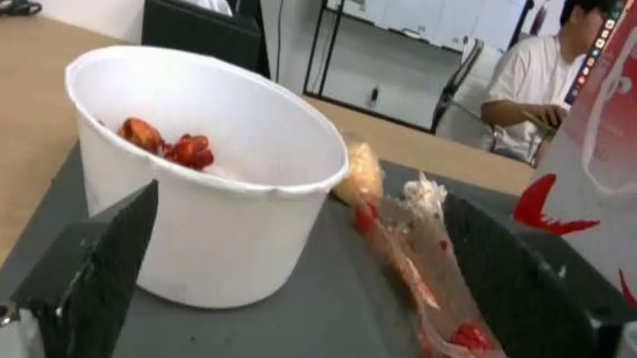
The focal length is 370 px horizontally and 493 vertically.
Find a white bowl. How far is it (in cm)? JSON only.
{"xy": [229, 236], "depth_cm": 24.8}
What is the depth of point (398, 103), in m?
3.329
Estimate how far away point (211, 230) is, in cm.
24.2
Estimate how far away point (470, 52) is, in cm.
228.3
